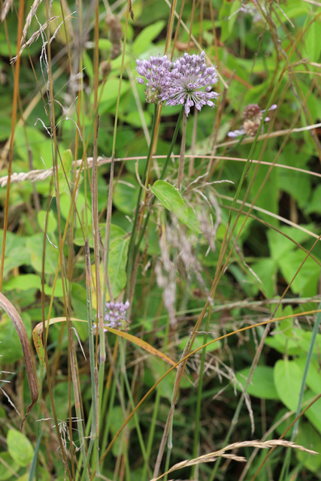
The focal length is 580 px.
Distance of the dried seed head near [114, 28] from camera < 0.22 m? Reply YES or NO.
NO
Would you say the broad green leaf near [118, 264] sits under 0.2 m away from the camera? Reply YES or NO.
NO
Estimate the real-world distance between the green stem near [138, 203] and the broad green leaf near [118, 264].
approximately 0.051 m
